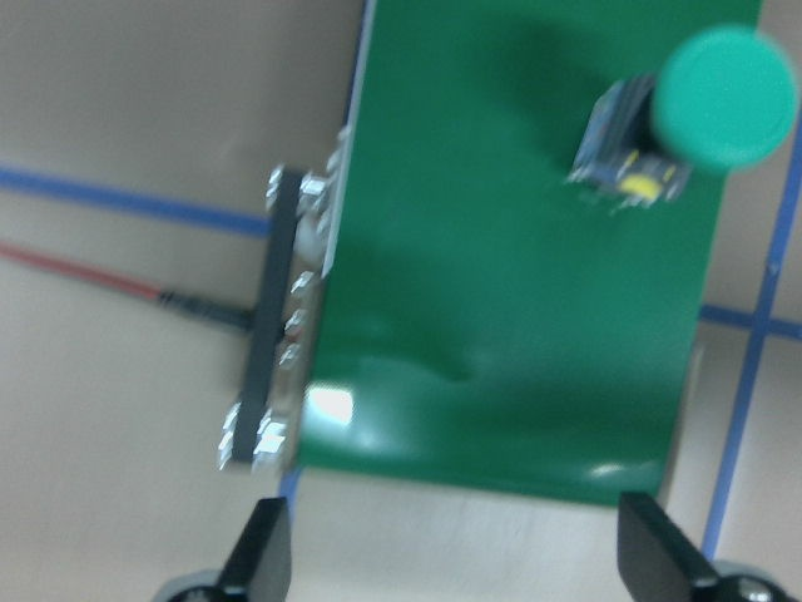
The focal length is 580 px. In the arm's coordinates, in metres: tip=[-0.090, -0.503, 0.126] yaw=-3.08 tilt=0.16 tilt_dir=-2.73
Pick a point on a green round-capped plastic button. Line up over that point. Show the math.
Green round-capped plastic button: at (724, 93)
Where the gripper would land: (412, 441)
Offset right in the image ≈ 0.087 m
Offset up in the image ≈ 0.118 m
Image right, in the arm's axes = (cos(yaw), sin(yaw)) = (cos(-3.08), sin(-3.08)) = (-0.998, -0.062)
Image up, in the arm's axes = (-sin(yaw), cos(yaw)) = (0.062, -0.998)
Move = offset right × image right + offset up × image up = 0.087 × (-0.998, -0.062) + 0.118 × (0.062, -0.998) = (-0.080, -0.123) m
New position = tip + move = (-0.090, -0.503) + (-0.080, -0.123) = (-0.170, -0.626) m
Distance to move = √((-0.080)² + (-0.123)²) = 0.147 m
Lined up before the move (within 0.02 m)? 0.147 ≥ 0.02, so no
